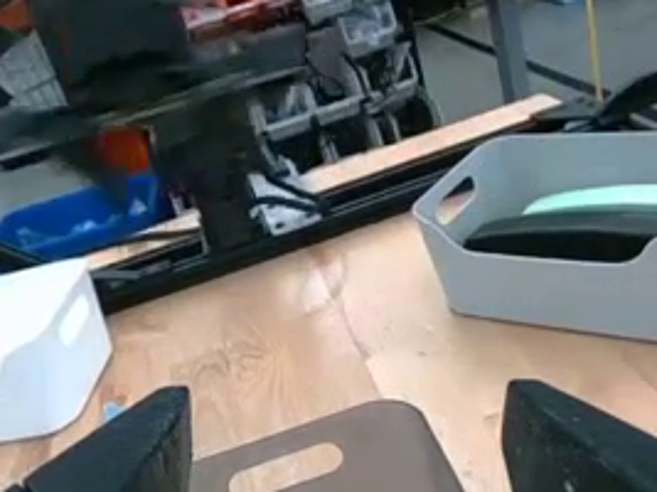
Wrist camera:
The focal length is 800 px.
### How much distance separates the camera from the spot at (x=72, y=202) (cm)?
239.5 cm.

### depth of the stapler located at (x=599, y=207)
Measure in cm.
Roughly 55.2 cm.

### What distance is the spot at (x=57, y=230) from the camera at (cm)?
Approximately 236.7 cm.

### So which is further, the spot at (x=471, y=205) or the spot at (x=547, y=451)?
The spot at (x=471, y=205), it's more distant.

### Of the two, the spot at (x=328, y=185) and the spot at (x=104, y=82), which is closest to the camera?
The spot at (x=104, y=82).

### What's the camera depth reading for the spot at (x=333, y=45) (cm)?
240.3 cm or so.

